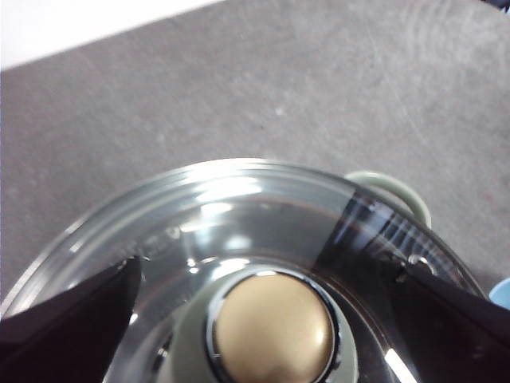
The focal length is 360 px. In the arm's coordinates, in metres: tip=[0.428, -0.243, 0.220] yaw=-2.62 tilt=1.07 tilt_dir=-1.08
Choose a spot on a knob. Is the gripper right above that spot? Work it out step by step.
Knob: pixel (272, 329)
Where the gripper would land: (263, 287)
Offset right in the image: about 0.003 m
Offset up in the image: about -0.015 m
Image right, in the arm's axes = (cos(yaw), sin(yaw)) = (cos(-2.62), sin(-2.62)) = (-0.867, -0.498)
Image up, in the arm's axes = (-sin(yaw), cos(yaw)) = (0.498, -0.867)
Move = offset right * image right + offset up * image up = 0.003 * (-0.867, -0.498) + (-0.015) * (0.498, -0.867) = (-0.010, 0.012) m
Target = tip + move = (0.428, -0.243) + (-0.010, 0.012) = (0.418, -0.231) m
Distance to move = sqrt((-0.010)^2 + 0.012^2) = 0.016 m
Lined up (within 0.02 m)? 0.016 < 0.02, so yes
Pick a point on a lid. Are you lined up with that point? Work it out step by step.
Lid: pixel (240, 200)
Where the gripper would land: (263, 287)
Offset right in the image: about -0.011 m
Offset up in the image: about 0.084 m
Image right, in the arm's axes = (cos(yaw), sin(yaw)) = (cos(-2.62), sin(-2.62)) = (-0.867, -0.498)
Image up, in the arm's axes = (-sin(yaw), cos(yaw)) = (0.498, -0.867)
Move = offset right * image right + offset up * image up = -0.011 * (-0.867, -0.498) + 0.084 * (0.498, -0.867) = (0.051, -0.067) m
Target = tip + move = (0.428, -0.243) + (0.051, -0.067) = (0.479, -0.310) m
Distance to move = sqrt(0.051^2 + (-0.067)^2) = 0.084 m
Lined up (within 0.02 m)? 0.084 >= 0.02, so no
